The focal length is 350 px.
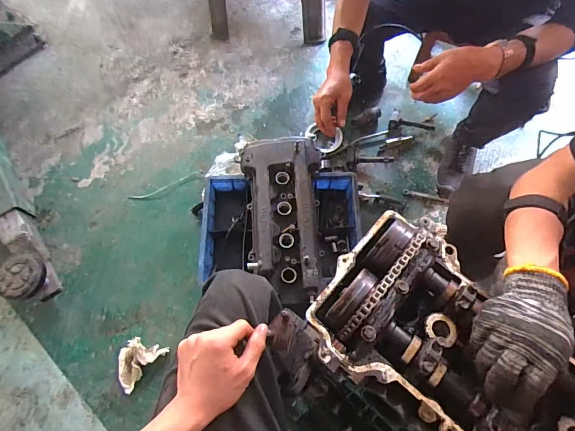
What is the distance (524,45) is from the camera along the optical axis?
0.64 m

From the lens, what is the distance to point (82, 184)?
1098 mm

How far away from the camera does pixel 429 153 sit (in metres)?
1.13

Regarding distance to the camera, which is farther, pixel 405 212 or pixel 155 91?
pixel 155 91

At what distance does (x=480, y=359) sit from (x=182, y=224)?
84.9 cm

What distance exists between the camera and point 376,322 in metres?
0.41

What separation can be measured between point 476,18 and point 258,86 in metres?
0.71

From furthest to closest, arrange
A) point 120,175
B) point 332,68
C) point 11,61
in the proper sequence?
point 11,61, point 120,175, point 332,68

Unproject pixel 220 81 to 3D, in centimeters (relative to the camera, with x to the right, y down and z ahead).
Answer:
(-25.0, -50.1, 129.7)

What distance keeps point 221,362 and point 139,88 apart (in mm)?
1244

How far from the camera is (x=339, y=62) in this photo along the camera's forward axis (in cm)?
74.7

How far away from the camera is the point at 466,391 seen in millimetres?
404

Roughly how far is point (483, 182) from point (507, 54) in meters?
0.23

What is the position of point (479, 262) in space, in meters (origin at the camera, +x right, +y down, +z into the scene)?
(0.349, 0.085, 0.637)

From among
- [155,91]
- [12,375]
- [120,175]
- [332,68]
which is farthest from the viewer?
[155,91]

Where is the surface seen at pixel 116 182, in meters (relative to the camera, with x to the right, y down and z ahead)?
(-0.546, -0.107, 1.100)

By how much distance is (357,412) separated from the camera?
1.949ft

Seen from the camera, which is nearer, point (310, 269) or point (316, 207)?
point (310, 269)

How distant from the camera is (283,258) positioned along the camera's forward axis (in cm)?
84.4

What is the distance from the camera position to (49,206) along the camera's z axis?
107.4cm

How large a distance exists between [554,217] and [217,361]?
0.47m

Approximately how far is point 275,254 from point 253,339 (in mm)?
457

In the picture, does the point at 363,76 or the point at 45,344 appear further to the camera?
the point at 363,76
